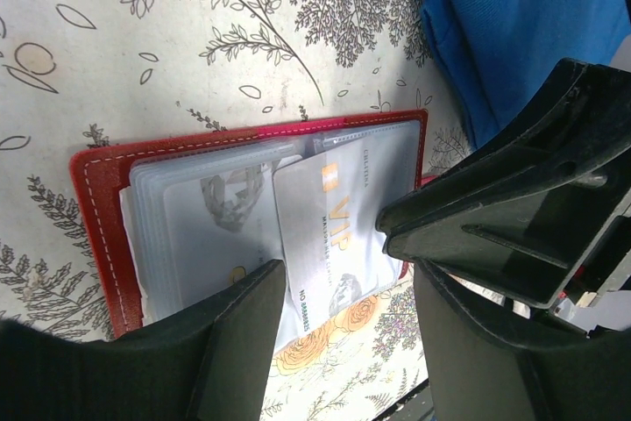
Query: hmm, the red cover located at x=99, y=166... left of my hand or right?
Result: Left.
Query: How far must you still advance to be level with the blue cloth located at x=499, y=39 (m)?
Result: Roughly 0.096 m.
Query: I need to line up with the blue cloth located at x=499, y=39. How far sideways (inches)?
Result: Right: 2.8 in.
